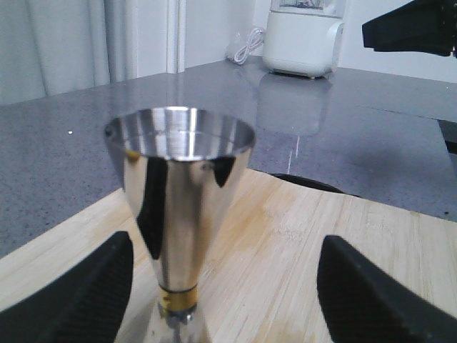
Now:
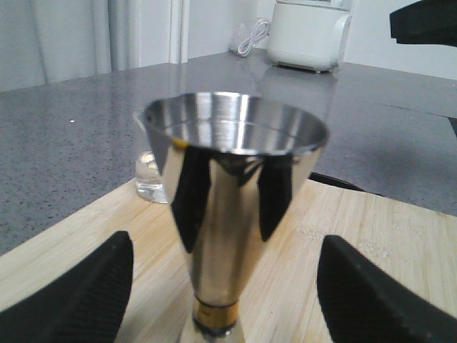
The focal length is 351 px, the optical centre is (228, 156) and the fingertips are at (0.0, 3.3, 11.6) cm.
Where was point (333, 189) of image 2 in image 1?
[313, 191]
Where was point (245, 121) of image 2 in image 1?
[195, 131]
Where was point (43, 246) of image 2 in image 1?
[38, 250]
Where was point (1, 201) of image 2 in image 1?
[2, 209]
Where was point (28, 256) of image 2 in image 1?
[24, 260]
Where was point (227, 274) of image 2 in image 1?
[184, 263]
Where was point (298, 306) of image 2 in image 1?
[269, 298]
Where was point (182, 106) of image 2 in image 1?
[138, 120]
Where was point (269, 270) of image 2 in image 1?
[245, 267]
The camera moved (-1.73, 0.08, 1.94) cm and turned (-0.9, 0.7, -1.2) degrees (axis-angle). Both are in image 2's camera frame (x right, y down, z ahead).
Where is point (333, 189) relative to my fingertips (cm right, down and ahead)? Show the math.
Same point in image 1: (313, 191)
Lens distortion: small
With the camera's turn undone = (313, 191) rotated by (0.9, -0.7, 1.2) degrees = (308, 187)
Parallax in x = 308 - 333 = -25 px
Pixels from centre = 308 - 228 = 80 px
Depth = (focal length * move right - pixels from centre * move ahead) / parallax = (351 * (-1.73) - 80 * 1.94) / (-25) = (-607.23 - 155.2) / (-25) = -762.43 / (-25) = 30.5 cm
Right of the camera = (x - centre x) * depth / focal length = (333 - 228) * 30.5 / 351 = 9.1 cm
Down from the camera = (y - centre y) * depth / focal length = (189 - 156) * 30.5 / 351 = 2.9 cm
Offset = (right, down, depth) - fingertips = (9.1, 2.9, 30.5) - (0.0, 3.3, 11.6) = (9.1, -0.4, 18.9) cm
Is that point where the fingertips would close? no
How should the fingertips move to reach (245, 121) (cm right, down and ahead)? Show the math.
Same point in image 1: (195, 131)
Lens distortion: small
With the camera's turn undone = (195, 131) rotated by (0.9, -0.7, 1.2) degrees = (191, 125)
Parallax in x = 191 - 245 = -54 px
Pixels from centre = 191 - 228 = -37 px
Depth = (focal length * move right - pixels from centre * move ahead) / parallax = (351 * (-1.73) - (-37) * 1.94) / (-54) = (-607.23 - (-71.78)) / (-54) = -535.45 / (-54) = 9.9 cm
Right of the camera = (x - centre x) * depth / focal length = (245 - 228) * 9.9 / 351 = 0.5 cm
Down from the camera = (y - centre y) * depth / focal length = (121 - 156) * 9.9 / 351 = -1.0 cm
Offset = (right, down, depth) - fingertips = (0.5, -1.0, 9.9) - (0.0, 3.3, 11.6) = (0.5, -4.3, -1.7) cm
Is that point where the fingertips would close? no
